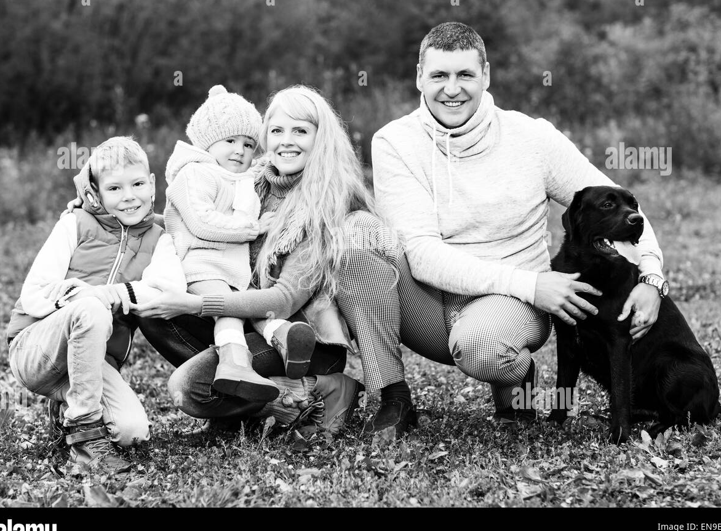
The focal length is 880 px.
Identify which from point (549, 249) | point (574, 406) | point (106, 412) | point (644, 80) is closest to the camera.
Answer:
point (106, 412)

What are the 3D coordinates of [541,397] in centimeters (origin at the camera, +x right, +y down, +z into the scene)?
(105, 76, 508)

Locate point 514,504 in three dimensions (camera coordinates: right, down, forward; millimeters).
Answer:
(587, 910, 3345)

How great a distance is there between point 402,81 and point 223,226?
14.2m

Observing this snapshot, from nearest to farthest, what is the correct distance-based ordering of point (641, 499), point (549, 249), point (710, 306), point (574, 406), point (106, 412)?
point (641, 499) → point (106, 412) → point (574, 406) → point (710, 306) → point (549, 249)

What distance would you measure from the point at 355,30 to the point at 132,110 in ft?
18.0

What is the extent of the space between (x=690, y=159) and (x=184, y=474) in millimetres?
12027

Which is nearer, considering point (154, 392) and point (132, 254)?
point (132, 254)

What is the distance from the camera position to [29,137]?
1497cm

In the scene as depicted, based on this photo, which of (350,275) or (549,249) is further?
(549,249)

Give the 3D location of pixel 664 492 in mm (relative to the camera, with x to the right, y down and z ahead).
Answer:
(1186, 884, 3421)

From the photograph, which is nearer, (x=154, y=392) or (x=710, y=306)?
(x=154, y=392)

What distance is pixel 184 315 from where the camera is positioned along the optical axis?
167 inches

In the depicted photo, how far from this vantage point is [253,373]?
154 inches

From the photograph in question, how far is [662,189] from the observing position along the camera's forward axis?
12348 millimetres

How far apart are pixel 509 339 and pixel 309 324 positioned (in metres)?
0.97

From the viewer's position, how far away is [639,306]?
13.4 feet

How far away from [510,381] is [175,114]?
13.1m

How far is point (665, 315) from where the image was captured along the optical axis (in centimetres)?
426

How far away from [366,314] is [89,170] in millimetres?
1467

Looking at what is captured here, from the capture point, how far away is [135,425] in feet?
13.2

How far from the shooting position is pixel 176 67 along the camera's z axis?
53.5 ft

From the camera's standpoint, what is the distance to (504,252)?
4.29 metres
